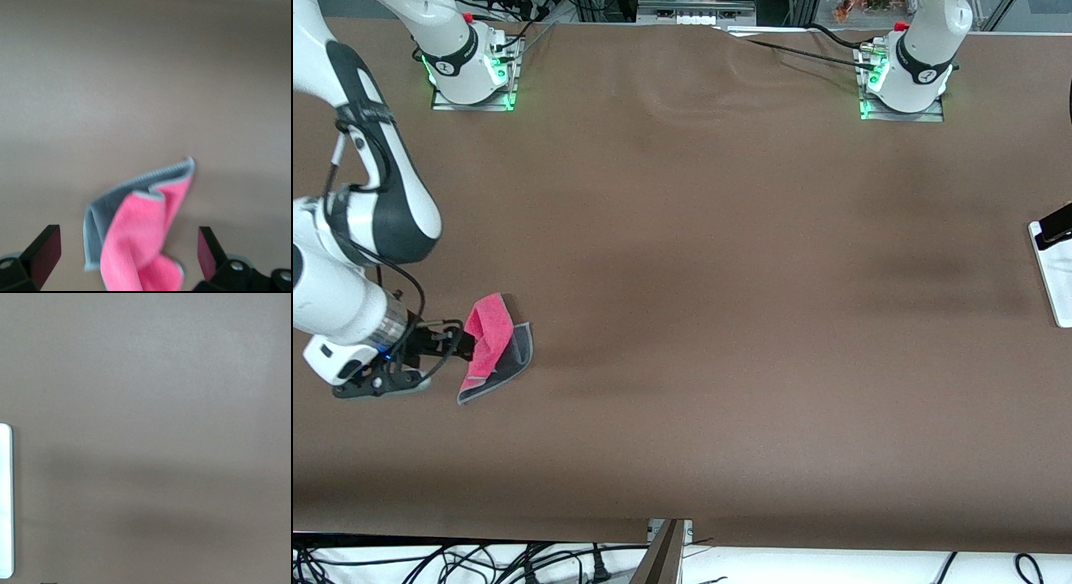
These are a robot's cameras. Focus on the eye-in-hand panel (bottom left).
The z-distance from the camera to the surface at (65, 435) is 56 centimeters.
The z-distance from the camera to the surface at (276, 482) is 54 centimeters.
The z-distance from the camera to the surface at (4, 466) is 57 centimeters.
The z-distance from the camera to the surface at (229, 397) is 53 centimeters.
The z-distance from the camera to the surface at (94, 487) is 57 centimeters.
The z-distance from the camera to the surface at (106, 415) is 55 centimeters.
